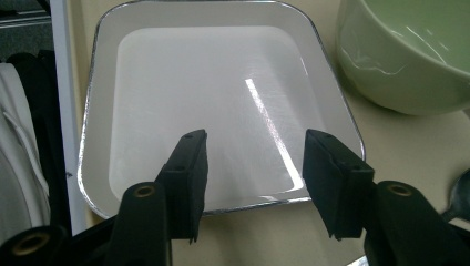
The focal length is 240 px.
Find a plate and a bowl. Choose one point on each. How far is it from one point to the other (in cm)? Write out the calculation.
Plate: at (205, 94), depth: about 16.5 cm
Bowl: at (409, 54), depth: about 11.2 cm
Difference in the image plane: about 10.2 cm
Depth difference = 16.5 - 11.2 = 5.3 cm
Total distance = sqrt(difference in the image plane^2 + depth difference^2) = sqrt(10.2^2 + 5.3^2) = 11.5 cm
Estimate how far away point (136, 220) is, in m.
0.06
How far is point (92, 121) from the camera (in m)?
0.14
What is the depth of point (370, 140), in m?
0.16
